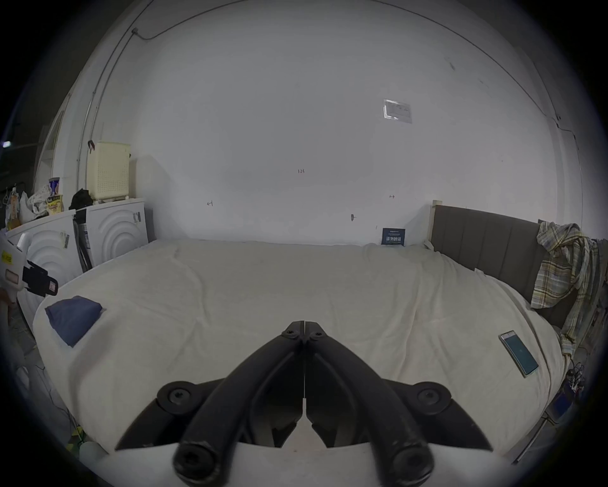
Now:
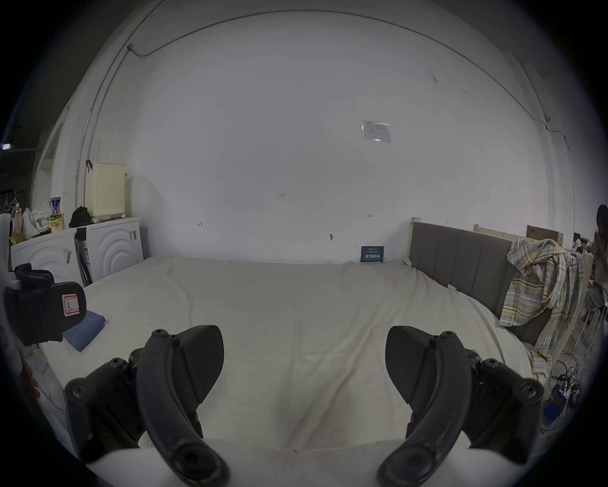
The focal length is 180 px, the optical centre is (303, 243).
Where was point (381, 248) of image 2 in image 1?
[402, 231]
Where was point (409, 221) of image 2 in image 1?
[431, 204]
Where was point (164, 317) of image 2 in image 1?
[173, 303]
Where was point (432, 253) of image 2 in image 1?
[456, 236]
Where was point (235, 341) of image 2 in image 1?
[263, 330]
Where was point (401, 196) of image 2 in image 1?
[423, 178]
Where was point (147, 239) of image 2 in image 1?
[152, 221]
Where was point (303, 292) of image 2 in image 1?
[332, 273]
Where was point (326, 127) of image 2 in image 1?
[346, 104]
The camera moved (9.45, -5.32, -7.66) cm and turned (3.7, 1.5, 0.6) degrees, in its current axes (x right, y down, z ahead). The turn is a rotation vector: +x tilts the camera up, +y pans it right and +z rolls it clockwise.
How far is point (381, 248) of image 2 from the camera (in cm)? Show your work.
In image 1: (402, 231)
Lens distortion: too large to triangulate
Depth by eye ≈ 124.1 cm
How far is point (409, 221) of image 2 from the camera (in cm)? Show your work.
In image 1: (431, 204)
Lens distortion: too large to triangulate
Depth by eye ≈ 118.0 cm
